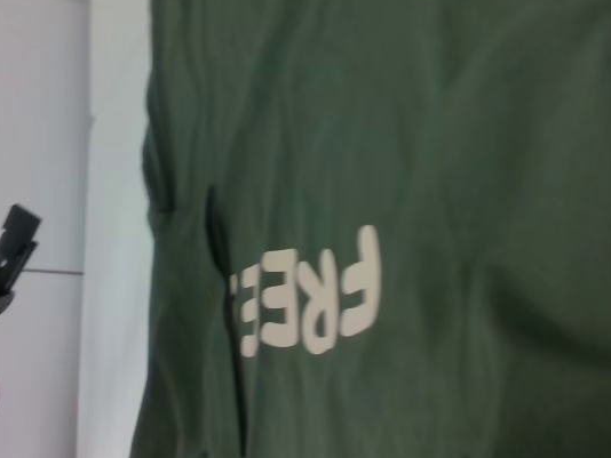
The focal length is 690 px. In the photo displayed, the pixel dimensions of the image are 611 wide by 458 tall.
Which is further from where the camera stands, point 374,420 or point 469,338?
point 374,420

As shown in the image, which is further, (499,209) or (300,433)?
(300,433)

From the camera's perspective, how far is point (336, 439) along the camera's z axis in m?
0.321

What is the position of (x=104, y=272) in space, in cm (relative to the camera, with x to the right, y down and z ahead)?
(-22.9, 5.0, 78.9)

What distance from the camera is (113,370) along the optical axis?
2.362 ft

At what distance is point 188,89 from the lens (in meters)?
0.540

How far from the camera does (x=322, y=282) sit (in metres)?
0.344

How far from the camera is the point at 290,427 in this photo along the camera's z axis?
36.1cm

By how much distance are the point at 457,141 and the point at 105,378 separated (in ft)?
1.964

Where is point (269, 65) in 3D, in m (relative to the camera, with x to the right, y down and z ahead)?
(-0.021, -0.097, 0.411)

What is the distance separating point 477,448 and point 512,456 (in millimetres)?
17

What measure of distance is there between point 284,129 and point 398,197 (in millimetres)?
120

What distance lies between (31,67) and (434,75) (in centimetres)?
79.0

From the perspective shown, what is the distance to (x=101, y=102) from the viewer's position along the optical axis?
2.840ft

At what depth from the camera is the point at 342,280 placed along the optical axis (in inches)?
12.88

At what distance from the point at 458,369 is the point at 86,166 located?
2.579ft

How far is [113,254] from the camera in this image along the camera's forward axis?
2.473 ft

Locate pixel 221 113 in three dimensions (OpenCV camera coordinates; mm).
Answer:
(-58, -80, 477)

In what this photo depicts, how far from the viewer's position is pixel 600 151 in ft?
0.659

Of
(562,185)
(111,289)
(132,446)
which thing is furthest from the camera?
(111,289)

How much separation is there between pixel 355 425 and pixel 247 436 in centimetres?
11.4

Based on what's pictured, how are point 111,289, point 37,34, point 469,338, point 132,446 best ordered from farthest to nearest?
point 37,34 → point 111,289 → point 132,446 → point 469,338
